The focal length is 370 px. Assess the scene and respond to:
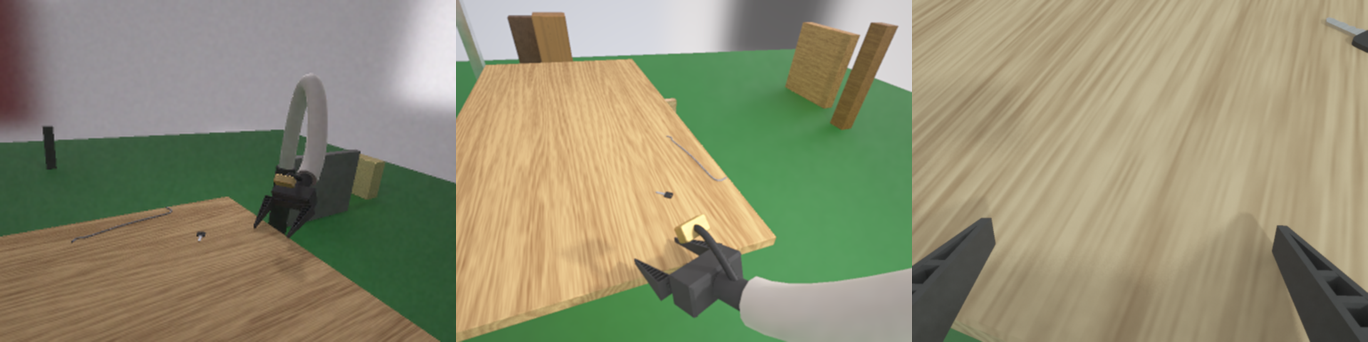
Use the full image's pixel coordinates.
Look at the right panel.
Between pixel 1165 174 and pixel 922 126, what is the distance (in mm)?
141

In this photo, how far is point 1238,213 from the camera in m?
0.148

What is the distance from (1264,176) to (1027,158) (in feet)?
0.364

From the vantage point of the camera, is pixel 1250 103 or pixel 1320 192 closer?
pixel 1320 192

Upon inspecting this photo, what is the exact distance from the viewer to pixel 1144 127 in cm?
18.8

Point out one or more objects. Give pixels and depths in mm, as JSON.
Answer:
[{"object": "key", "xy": [1351, 31], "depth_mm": 221}]

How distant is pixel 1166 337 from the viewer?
12.0 cm

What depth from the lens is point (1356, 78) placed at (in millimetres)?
196

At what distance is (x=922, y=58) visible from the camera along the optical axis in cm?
25.9

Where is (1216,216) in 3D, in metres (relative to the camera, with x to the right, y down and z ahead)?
(0.031, 0.018, 0.148)

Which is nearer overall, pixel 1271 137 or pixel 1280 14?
pixel 1271 137

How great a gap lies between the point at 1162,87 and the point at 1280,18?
10.3cm

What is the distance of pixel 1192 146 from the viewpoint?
176 mm

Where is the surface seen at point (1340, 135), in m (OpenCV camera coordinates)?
(0.092, -0.016, 0.170)

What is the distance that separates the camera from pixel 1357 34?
0.218 metres

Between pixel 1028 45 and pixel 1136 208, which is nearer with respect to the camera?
pixel 1136 208

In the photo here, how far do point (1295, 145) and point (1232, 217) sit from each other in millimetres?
50

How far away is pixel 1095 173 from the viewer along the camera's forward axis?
17.1 cm
